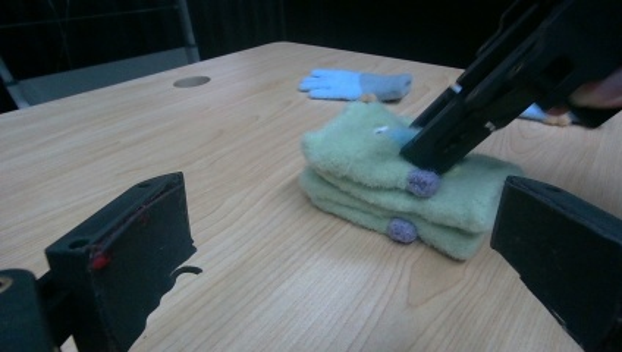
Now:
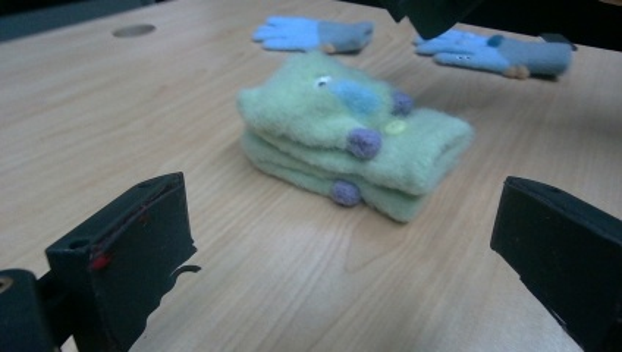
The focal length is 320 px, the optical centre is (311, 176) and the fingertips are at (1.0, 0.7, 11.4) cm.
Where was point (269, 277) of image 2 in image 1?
[335, 308]
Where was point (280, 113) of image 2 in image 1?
[344, 157]
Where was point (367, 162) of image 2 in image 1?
[426, 200]
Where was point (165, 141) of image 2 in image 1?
[227, 178]
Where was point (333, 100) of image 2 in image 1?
[392, 145]
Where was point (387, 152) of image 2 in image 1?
[445, 192]
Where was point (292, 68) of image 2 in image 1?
[353, 115]
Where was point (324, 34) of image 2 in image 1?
[366, 85]
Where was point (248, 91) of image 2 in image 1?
[313, 136]
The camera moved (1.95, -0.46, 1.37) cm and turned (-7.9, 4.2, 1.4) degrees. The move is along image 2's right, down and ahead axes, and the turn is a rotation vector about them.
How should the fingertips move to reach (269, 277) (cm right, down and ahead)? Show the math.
Match in image 1: (335, 308)
Lens distortion: small
Without the rotation = (335, 308) rotated by (7.9, -4.2, -1.4) degrees = (313, 258)
Disparity in x = 313 - 269 = 44 px
Pixels from centre = 313 - 311 = 2 px
Depth = (focal length * move right - pixels from centre * move ahead) / disparity = (320 * 1.95 - 2 * 1.37) / 44 = (624 - 2.74) / 44 = 621.26 / 44 = 14.1 cm
Right of the camera = (x - centre x) * depth / focal length = (269 - 311) * 14.1 / 320 = -1.9 cm
Down from the camera = (y - centre y) * depth / focal length = (277 - 176) * 14.1 / 320 = 4.5 cm
Offset = (right, down, depth) - fingertips = (-1.9, 4.5, 14.1) - (1.0, 0.7, 11.4) = (-2.9, 3.8, 2.7) cm
Between the fingers? no
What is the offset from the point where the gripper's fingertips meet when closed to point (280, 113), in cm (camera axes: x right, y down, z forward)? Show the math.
Match in image 1: (344, 157)
Lens distortion: small
Without the rotation = (344, 157) rotated by (7.9, -4.2, -1.4) degrees = (320, 112)
Disparity in x = 320 - 280 = 40 px
Pixels from centre = 320 - 311 = 9 px
Depth = (focal length * move right - pixels from centre * move ahead) / disparity = (320 * 1.95 - 9 * 1.37) / 40 = (624 - 12.33) / 40 = 611.67 / 40 = 15.3 cm
Right of the camera = (x - centre x) * depth / focal length = (280 - 311) * 15.3 / 320 = -1.5 cm
Down from the camera = (y - centre y) * depth / focal length = (113 - 176) * 15.3 / 320 = -3.0 cm
Offset = (right, down, depth) - fingertips = (-1.5, -3.0, 15.3) - (1.0, 0.7, 11.4) = (-2.5, -3.7, 3.9) cm
Between the fingers? no
